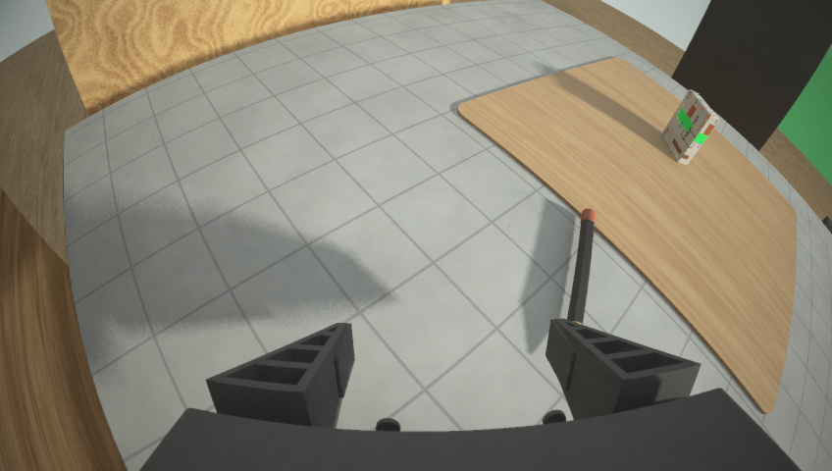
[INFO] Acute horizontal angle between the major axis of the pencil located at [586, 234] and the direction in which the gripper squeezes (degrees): 68
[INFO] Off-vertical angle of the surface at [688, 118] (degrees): 0
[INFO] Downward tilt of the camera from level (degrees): 53
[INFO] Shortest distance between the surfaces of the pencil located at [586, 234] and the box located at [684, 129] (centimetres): 15
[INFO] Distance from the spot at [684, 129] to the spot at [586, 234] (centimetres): 18
